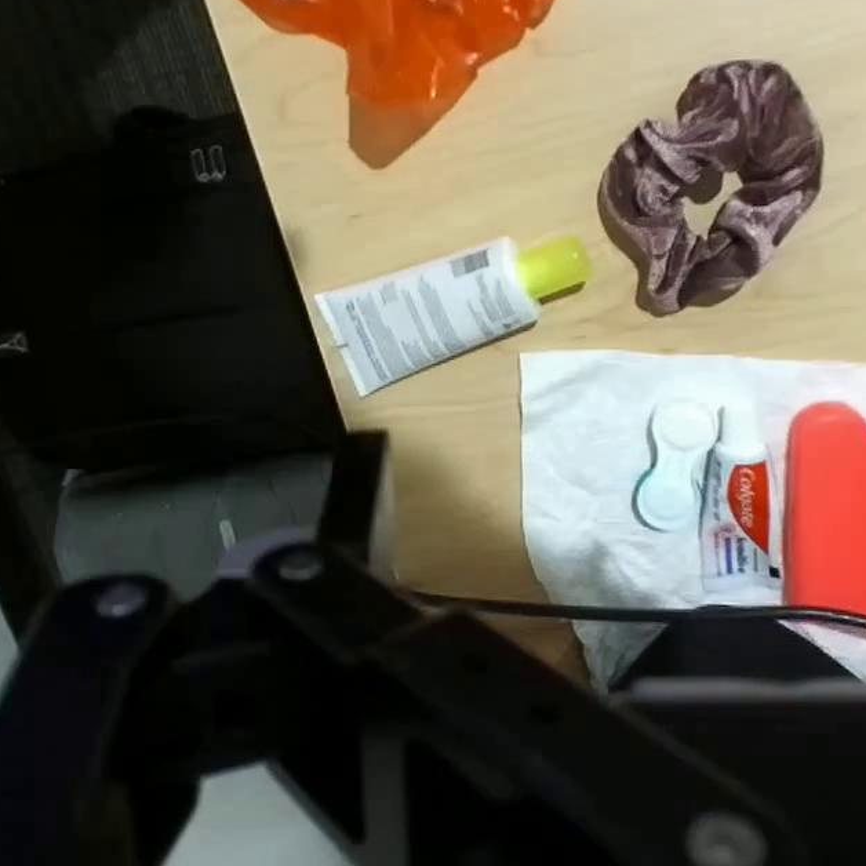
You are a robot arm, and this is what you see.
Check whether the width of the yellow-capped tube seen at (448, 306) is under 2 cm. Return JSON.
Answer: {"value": false}
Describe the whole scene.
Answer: A pale wooden table holds a mauve velvety scrunchie, a white tube with a yellow cap and a crumpled piece of orange plastic. On the right, a white cloth or paper towel carries a small Colgate tube, a contact lens case and a red case. Dark gripper parts fill the bottom of the view, and black items sit beyond the table's left edge.
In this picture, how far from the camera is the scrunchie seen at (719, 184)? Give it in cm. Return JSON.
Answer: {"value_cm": 44.7}
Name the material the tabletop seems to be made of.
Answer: Light-coloured wood or wood laminate
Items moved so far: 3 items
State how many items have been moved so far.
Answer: 3 items
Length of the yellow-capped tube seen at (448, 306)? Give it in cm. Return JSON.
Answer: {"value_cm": 12.6}
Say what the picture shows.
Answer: The picture shows a dark mechanical gripper near a light wooden table with toiletries, a scrunchie and orange plastic on it.
